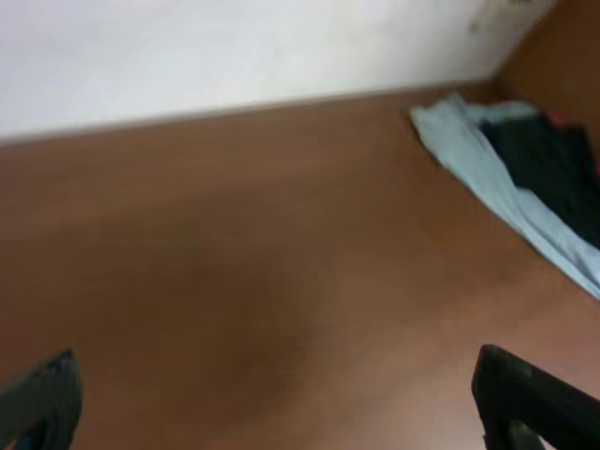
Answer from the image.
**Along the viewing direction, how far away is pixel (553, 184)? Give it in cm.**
about 76.6 cm

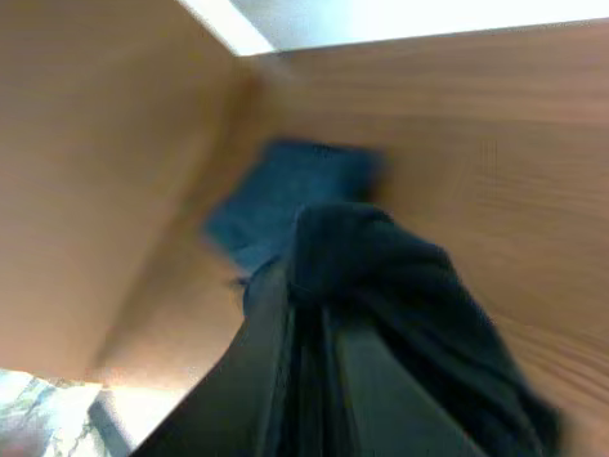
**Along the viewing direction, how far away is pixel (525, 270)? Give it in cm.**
about 37.7 cm

